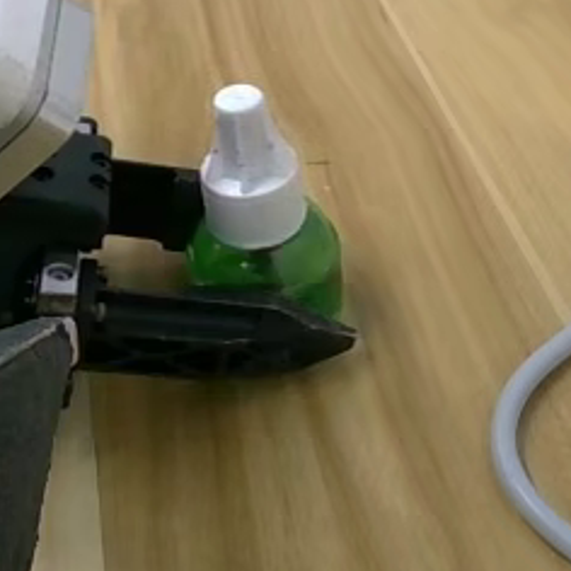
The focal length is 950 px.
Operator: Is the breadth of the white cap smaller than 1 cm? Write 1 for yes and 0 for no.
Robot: 0
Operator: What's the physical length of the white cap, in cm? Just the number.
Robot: 4.8
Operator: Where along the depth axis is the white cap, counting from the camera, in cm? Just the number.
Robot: 27.8
